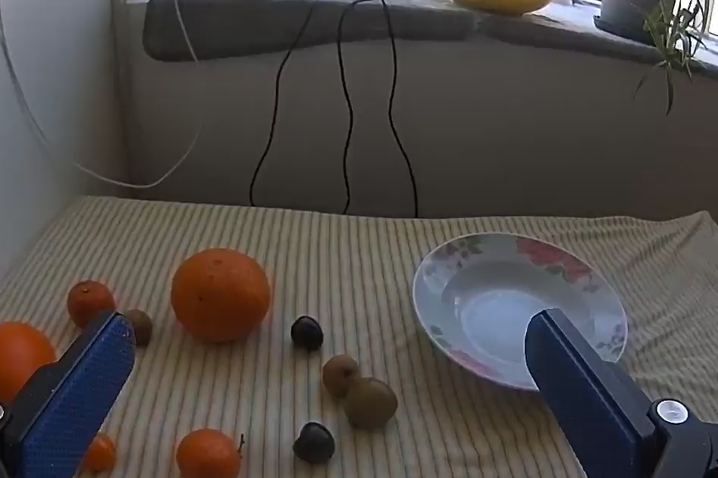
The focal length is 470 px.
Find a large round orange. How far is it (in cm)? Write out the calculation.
Position in the image: (219, 288)
Edge pixels: (170, 295), (270, 295)
Span in pixels = 270 - 170 = 100 px
Real span: about 7.0 cm
Depth = focal length * real span / span in pixels = 470 * 7.0 / 100 = 32.9 cm
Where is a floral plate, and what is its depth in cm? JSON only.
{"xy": [481, 288], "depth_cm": 37.1}
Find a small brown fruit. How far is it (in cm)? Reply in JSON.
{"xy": [371, 401], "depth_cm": 25.6}
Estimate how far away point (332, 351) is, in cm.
32.0
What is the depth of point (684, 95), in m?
0.569
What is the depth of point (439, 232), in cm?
45.5
